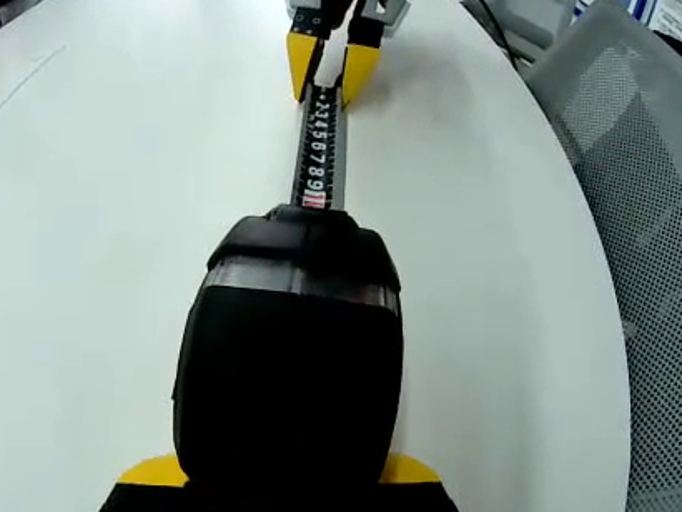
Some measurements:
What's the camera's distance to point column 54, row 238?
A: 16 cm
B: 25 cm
A
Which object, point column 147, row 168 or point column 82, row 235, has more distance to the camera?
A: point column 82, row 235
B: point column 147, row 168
B
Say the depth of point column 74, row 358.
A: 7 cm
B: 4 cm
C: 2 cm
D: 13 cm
D
